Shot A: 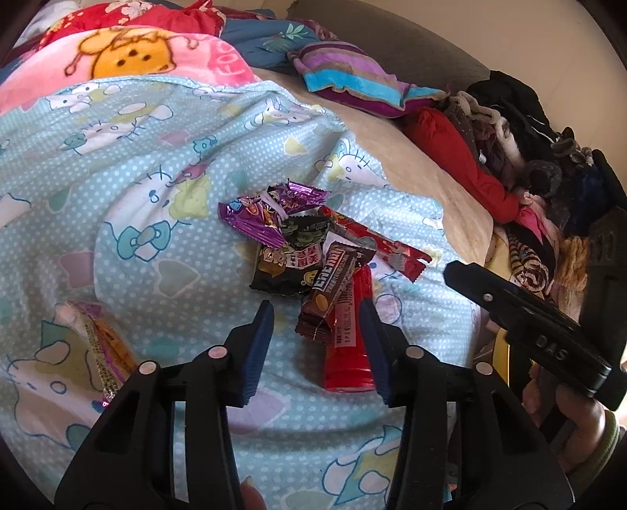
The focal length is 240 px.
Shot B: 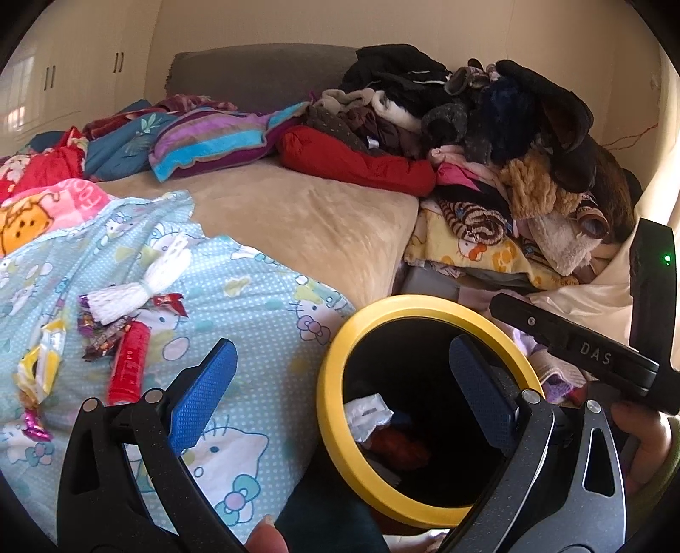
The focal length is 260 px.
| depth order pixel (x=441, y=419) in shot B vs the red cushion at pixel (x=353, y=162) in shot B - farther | the red cushion at pixel (x=353, y=162) in shot B |
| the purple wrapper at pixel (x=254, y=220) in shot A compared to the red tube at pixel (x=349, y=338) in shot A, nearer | the red tube |
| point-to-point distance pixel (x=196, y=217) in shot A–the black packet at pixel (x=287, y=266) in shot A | 77mm |
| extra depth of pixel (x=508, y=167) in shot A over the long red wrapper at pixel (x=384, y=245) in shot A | 456mm |
